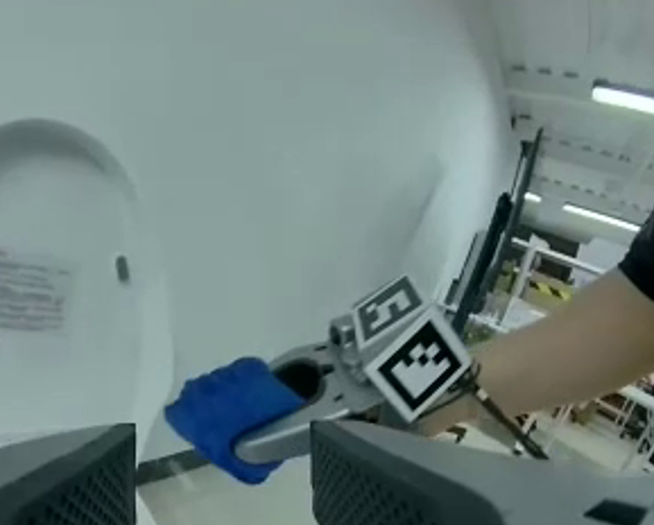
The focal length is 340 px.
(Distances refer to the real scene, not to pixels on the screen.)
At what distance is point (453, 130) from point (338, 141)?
1.085 metres

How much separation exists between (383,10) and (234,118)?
83.6 cm

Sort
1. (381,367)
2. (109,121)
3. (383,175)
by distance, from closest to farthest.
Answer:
1. (381,367)
2. (109,121)
3. (383,175)

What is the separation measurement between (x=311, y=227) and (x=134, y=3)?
0.778m

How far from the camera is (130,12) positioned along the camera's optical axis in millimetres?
468

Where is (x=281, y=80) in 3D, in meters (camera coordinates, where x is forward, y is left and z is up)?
(0.824, 0.099, 0.474)

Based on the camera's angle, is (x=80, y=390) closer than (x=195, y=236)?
Yes

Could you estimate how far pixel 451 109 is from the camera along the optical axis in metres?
1.801

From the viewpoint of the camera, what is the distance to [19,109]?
0.373 meters

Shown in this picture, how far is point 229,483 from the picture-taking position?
3.333 feet

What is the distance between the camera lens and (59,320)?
380 mm

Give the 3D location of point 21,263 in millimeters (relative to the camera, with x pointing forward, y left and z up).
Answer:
(327, 389, -3)

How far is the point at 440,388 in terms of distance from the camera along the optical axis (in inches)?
9.95

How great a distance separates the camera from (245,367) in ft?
0.884

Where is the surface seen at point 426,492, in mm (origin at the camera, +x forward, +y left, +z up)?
(73, -25, -52)

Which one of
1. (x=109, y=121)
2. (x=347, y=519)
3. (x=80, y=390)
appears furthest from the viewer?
(x=109, y=121)

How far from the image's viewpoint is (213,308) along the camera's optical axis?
0.857 m

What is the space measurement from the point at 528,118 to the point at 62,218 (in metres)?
4.215

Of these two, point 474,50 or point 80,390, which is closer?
point 80,390

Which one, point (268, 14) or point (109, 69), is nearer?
point (109, 69)

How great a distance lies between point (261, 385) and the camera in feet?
0.860

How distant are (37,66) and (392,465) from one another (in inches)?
26.33

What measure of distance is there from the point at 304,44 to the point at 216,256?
24.86 inches
